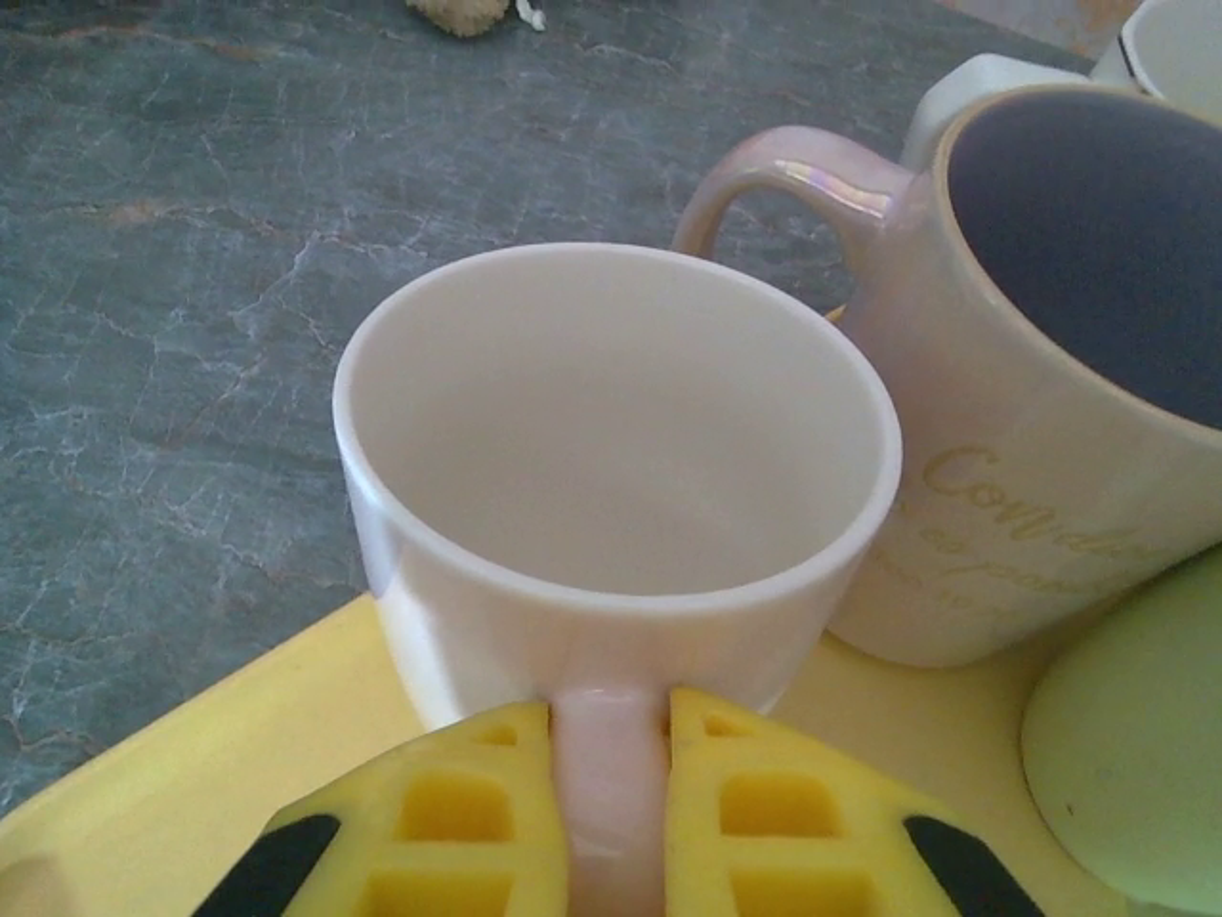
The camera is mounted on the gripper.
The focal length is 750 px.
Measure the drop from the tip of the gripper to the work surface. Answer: 9.8 cm
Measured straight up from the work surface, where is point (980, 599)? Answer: 5.7 cm
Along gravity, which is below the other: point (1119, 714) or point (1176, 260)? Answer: point (1119, 714)
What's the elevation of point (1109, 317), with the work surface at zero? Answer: 8.5 cm
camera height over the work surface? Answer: 19.6 cm
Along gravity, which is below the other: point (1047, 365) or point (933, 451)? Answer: point (933, 451)
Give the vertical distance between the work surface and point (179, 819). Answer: 0.0 cm
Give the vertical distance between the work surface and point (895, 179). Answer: 10.8 cm
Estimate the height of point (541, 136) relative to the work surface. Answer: 0.0 cm
